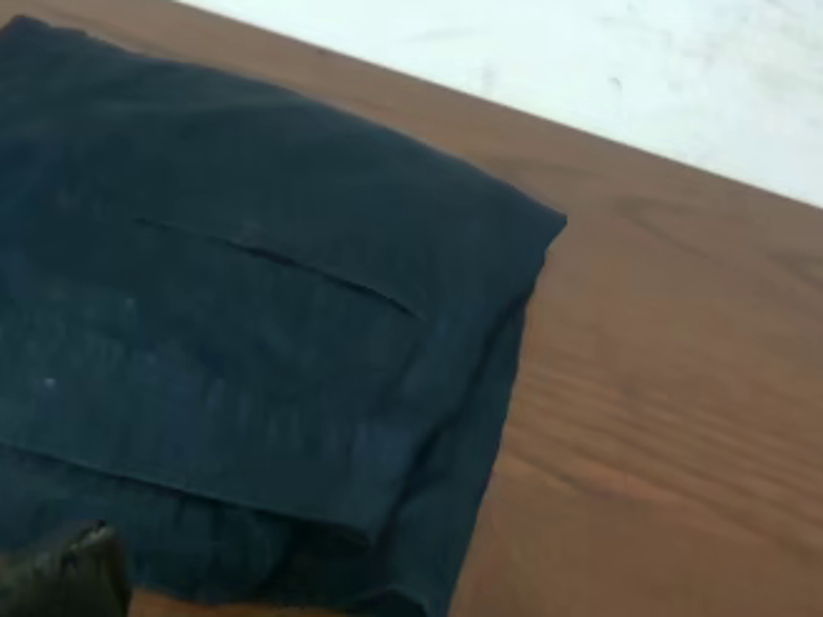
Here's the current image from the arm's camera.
Prompt: Distance from the jaw tips to the black garment at pixel (119, 294) along the approach axis?
[A] 83 mm
[B] 169 mm
Response: B

Prompt: How far left/right must the TCP travel to sit in line with the black garment at pixel (119, 294)?
[A] 131 mm to the left
[B] 131 mm to the right
Response: A

